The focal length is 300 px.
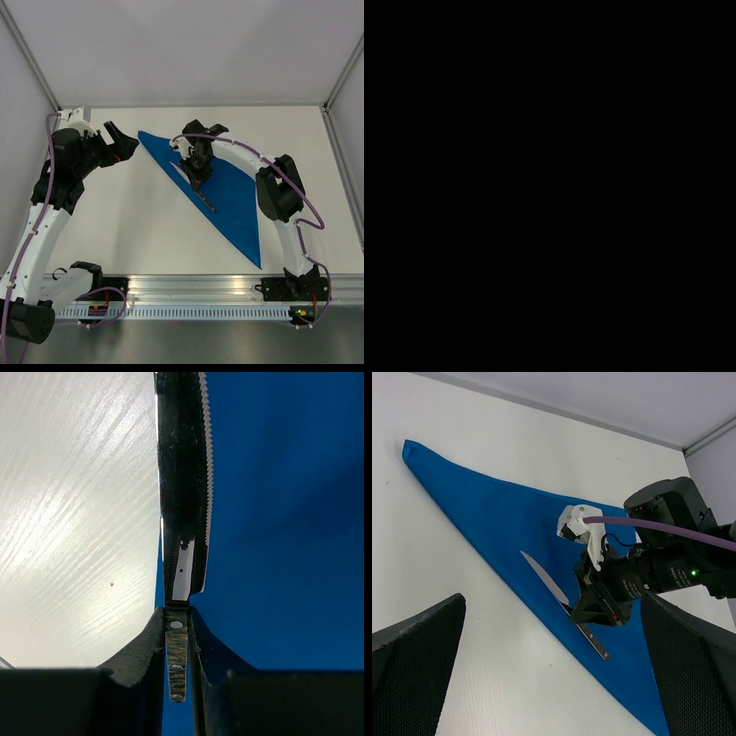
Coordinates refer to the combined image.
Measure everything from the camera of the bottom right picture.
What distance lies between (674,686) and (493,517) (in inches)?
16.30

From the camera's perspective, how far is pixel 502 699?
0.410 metres

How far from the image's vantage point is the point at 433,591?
0.403 metres

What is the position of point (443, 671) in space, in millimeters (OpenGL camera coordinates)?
(-45, -47, -119)

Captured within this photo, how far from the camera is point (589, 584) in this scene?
14.57 inches

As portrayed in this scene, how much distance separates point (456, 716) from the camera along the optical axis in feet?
1.228

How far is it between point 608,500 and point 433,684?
0.579 meters

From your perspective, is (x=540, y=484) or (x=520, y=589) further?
(x=540, y=484)

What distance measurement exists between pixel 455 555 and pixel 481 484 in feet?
0.422

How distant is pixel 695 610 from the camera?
0.694m

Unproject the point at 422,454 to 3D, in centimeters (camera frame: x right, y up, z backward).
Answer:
(-19.1, 14.4, -43.0)

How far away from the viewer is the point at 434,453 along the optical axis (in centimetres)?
44.3

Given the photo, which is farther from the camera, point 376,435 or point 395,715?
point 376,435

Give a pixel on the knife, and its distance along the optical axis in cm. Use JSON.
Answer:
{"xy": [545, 578], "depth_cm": 49.5}

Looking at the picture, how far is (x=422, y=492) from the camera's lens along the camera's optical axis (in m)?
0.433

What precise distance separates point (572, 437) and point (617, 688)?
50.2 centimetres

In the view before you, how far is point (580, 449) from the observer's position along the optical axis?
640 millimetres

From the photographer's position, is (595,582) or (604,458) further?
(604,458)
